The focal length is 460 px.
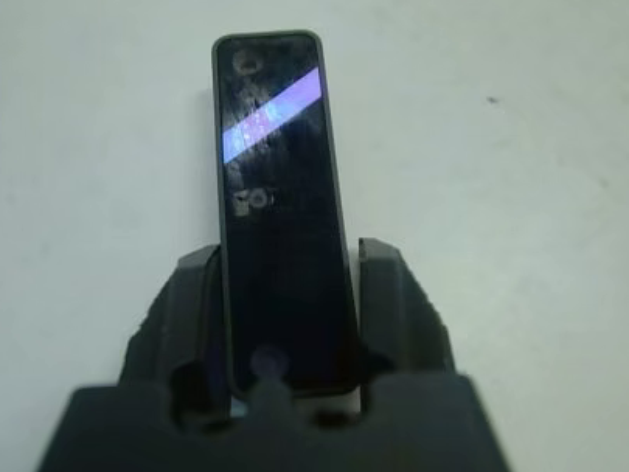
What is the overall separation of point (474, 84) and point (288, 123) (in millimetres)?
62

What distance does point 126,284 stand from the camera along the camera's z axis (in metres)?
0.110

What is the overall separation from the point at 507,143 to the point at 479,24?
0.041m

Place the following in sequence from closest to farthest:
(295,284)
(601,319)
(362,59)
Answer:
(295,284), (601,319), (362,59)

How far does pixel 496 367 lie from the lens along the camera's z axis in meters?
0.112

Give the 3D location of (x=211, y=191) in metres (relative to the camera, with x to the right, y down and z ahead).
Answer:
(-0.027, -0.012, 0.121)

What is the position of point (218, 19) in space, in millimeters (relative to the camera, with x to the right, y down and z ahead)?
(-29, -64, 140)

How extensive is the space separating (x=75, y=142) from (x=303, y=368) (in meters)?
0.086

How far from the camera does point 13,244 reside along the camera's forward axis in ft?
0.364

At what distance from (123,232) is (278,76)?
0.054 metres

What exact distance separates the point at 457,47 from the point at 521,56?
0.75 inches

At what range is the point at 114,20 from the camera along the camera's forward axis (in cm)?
13.6

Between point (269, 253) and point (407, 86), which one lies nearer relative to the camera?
point (269, 253)

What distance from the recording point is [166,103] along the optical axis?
128mm

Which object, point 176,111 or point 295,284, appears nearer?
point 295,284

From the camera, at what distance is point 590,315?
0.391 feet

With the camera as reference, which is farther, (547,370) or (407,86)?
(407,86)

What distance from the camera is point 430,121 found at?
0.135 m

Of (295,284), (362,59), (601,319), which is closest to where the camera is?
(295,284)

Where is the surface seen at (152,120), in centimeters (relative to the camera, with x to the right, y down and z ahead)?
(-4.4, -3.1, 12.6)

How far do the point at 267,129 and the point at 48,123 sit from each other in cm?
6.2

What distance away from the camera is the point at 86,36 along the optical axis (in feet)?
0.438

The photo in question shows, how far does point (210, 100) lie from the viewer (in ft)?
0.429
